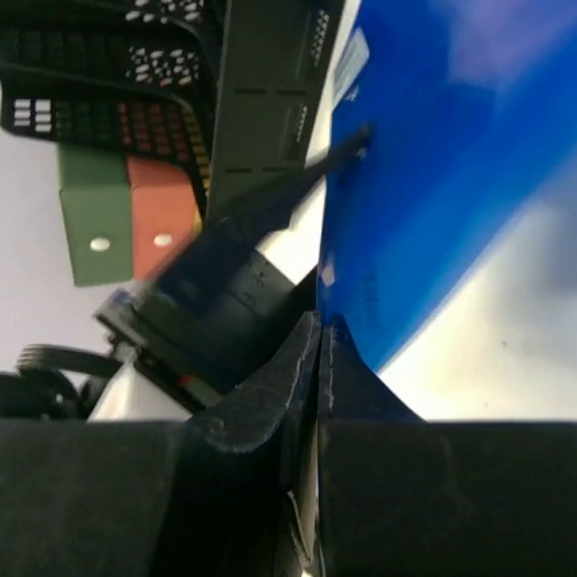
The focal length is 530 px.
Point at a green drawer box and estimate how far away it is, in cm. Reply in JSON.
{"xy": [93, 178], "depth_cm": 56.2}
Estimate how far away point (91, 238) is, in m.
0.62
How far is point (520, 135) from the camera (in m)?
0.24
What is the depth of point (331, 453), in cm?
3.2
